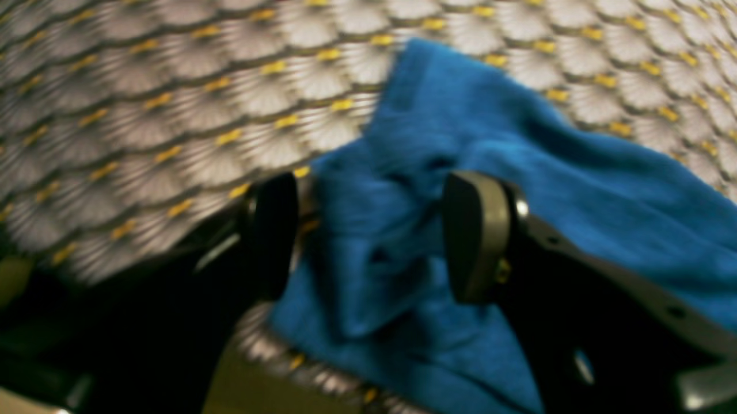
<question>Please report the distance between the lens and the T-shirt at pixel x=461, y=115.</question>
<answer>0.163 m</answer>
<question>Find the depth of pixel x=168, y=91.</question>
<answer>0.155 m</answer>
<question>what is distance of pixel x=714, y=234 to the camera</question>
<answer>0.168 m</answer>
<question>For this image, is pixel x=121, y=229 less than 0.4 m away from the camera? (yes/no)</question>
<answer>yes</answer>
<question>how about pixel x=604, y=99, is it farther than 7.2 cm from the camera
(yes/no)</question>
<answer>yes</answer>
